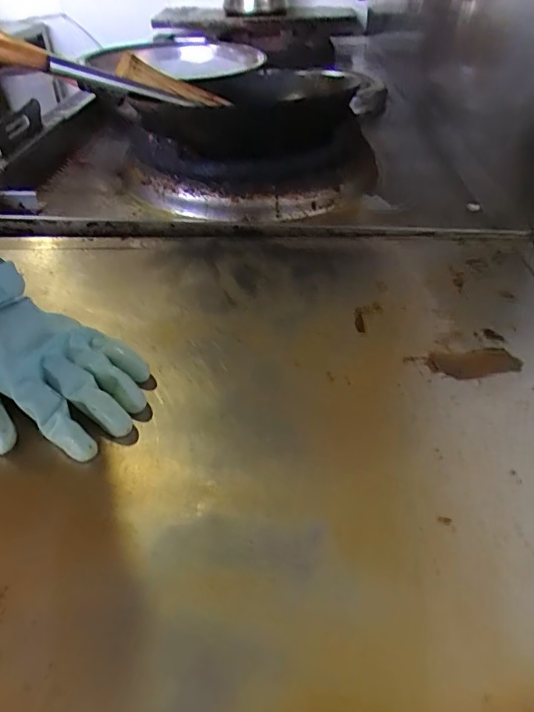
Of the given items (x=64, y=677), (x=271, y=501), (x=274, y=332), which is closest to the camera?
(x=64, y=677)

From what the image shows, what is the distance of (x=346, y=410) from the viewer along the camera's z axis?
0.371 metres

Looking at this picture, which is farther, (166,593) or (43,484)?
(43,484)

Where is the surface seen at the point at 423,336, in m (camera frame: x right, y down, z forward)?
(0.137, -0.018, 0.424)

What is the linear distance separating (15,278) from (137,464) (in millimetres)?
200

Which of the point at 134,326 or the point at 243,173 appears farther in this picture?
the point at 243,173

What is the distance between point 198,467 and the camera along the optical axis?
0.335 metres

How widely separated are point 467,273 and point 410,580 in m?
0.330

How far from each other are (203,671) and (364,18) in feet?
4.638

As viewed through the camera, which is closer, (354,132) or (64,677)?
(64,677)

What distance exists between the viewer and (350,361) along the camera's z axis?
41.0 cm

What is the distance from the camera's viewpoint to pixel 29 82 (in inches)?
61.38

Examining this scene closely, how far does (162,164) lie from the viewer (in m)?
0.654

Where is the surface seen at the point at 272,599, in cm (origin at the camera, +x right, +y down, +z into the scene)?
(0.3, 13.2, 26.9)

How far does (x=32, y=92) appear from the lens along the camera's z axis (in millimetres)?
1580

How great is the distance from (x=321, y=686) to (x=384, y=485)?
0.393ft

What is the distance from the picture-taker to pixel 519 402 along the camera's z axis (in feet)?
1.216

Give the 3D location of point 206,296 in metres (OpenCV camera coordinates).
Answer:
(-0.061, -0.059, 0.472)

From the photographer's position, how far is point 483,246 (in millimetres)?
528

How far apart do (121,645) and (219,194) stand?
52.6 cm

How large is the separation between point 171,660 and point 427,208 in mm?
650

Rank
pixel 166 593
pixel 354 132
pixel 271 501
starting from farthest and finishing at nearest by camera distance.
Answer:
pixel 354 132 → pixel 271 501 → pixel 166 593

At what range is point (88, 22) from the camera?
150.2 cm
